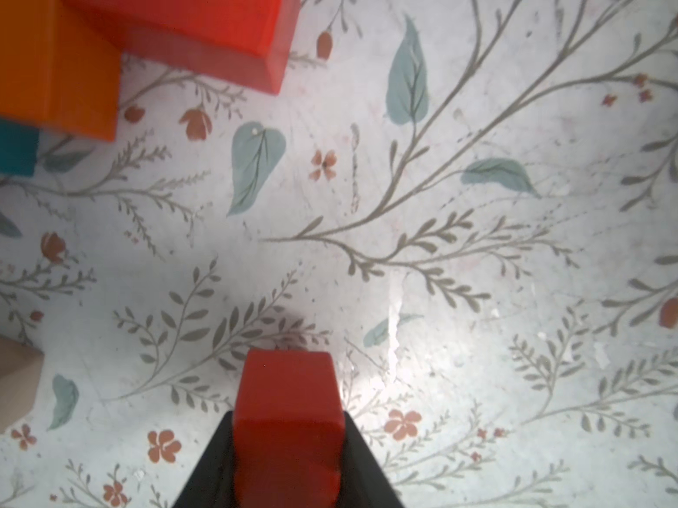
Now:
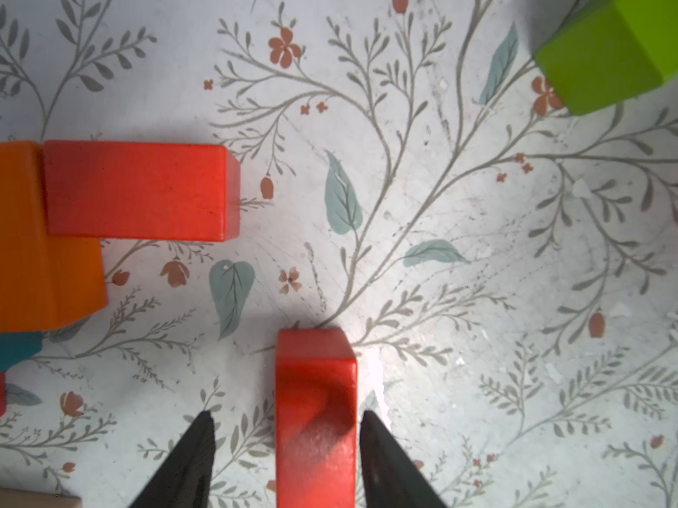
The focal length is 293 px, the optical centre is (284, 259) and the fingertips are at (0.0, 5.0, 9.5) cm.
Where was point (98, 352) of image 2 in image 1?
[92, 195]
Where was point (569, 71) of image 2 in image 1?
out of view
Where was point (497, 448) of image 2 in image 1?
[510, 423]
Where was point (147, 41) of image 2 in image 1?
out of view
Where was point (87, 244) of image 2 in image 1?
[105, 49]
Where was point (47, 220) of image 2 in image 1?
out of view
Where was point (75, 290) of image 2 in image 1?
[81, 93]
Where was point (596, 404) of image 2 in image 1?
[640, 405]
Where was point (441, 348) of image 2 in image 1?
[477, 291]
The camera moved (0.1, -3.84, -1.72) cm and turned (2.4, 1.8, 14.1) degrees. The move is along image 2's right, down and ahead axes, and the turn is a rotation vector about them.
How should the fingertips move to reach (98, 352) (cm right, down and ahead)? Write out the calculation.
Match in image 1: (92, 195)
Lens distortion: small, but non-square pixels can throw off triangulation
Estimated depth ≈ 13.1 cm
Right of the camera ≈ -8.4 cm
Down from the camera ≈ 3.9 cm
Offset = (right, down, depth) − fingertips = (-8.4, 3.9, 13.1) − (0.0, 5.0, 9.5) = (-8.4, -1.1, 3.6) cm
Would the fingertips close on that exact spot? no
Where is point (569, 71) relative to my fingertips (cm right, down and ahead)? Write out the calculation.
Match in image 1: out of view, so can't triangulate
Estimated depth ≈ 10.7 cm
Right of the camera ≈ 10.4 cm
Down from the camera ≈ -6.5 cm
Offset = (right, down, depth) − fingertips = (10.4, -6.5, 10.7) − (0.0, 5.0, 9.5) = (10.4, -11.5, 1.2) cm
Would the fingertips close on that exact spot? no
